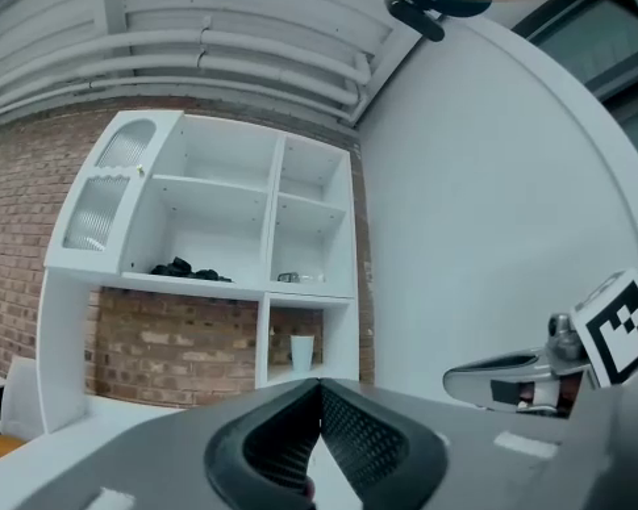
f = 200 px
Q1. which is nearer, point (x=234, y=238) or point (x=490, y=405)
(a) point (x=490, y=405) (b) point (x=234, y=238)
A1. (a)

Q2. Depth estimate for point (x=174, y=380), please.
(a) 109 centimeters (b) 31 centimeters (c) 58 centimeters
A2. (c)

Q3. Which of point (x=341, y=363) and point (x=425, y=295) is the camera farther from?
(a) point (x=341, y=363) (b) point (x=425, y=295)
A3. (b)

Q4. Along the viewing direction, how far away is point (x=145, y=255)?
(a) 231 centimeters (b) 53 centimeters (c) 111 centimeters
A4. (b)

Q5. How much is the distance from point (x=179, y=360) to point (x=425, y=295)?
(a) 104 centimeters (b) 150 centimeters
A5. (a)

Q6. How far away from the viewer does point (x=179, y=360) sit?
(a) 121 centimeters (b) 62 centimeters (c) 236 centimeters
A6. (b)

